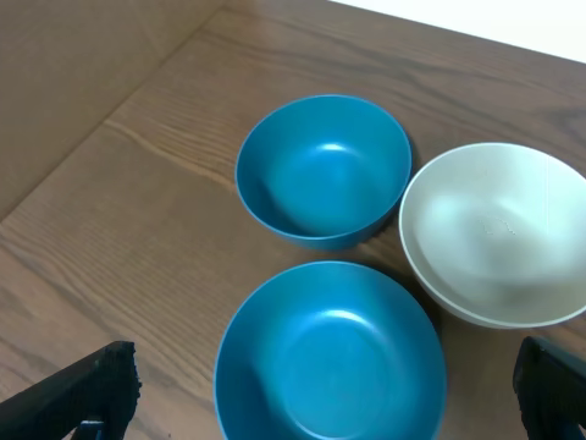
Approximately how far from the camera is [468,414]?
30.7 centimetres

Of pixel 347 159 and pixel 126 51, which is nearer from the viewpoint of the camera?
pixel 347 159

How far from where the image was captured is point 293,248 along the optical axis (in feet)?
1.34

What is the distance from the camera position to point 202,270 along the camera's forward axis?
0.41 m

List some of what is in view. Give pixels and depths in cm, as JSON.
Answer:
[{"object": "cream bowl", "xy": [509, 232], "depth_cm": 37.3}]

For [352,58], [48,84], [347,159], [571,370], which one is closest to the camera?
[571,370]

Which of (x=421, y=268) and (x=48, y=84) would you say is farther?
(x=48, y=84)

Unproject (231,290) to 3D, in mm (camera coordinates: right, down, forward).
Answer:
(-60, 70, 398)

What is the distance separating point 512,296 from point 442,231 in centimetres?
8.6

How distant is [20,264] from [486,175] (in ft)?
1.67

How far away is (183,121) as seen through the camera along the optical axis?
0.53 m

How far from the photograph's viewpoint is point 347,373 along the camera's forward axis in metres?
0.33

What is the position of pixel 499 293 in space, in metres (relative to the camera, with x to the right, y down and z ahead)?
(0.188, 0.067, 0.347)

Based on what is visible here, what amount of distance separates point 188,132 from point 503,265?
15.66 inches

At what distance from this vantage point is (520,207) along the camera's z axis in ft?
1.22

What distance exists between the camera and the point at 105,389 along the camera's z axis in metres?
0.09

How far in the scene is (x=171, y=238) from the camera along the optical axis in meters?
0.44

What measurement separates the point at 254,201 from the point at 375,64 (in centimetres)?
26.9
